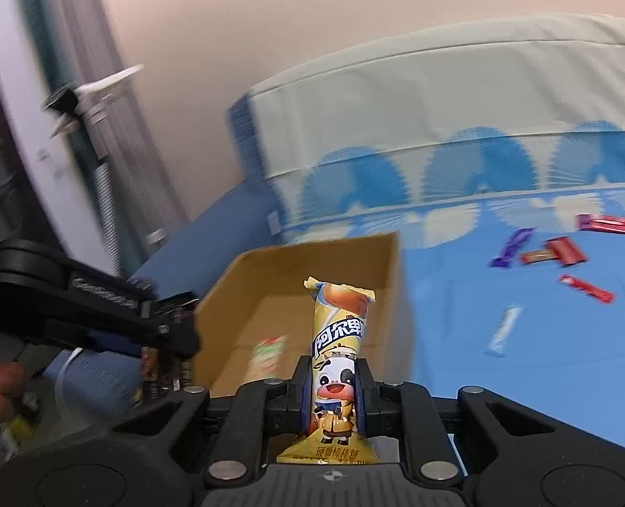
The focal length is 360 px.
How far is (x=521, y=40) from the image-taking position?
1.944ft

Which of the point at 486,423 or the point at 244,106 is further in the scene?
the point at 244,106

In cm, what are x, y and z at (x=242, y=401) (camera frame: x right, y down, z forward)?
(-1.8, 3.6, 8.3)

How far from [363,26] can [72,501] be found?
99.5cm

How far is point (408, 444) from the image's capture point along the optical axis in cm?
6.2

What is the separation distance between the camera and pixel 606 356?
33.5cm

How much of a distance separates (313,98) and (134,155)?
2.115 ft

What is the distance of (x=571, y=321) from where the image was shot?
0.409m

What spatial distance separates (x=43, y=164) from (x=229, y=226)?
84.5cm

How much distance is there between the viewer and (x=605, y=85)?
21.29 inches

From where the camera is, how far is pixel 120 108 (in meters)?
1.009

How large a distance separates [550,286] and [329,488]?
575 millimetres

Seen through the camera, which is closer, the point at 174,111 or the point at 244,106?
the point at 244,106

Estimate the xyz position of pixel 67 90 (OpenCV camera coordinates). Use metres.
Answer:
(-0.614, -0.419, 0.676)

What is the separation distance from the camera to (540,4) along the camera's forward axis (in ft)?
1.946

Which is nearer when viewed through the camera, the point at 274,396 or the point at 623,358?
the point at 274,396

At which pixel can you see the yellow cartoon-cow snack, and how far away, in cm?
(338,359), 12.6 cm

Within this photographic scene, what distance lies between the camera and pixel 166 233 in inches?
44.63
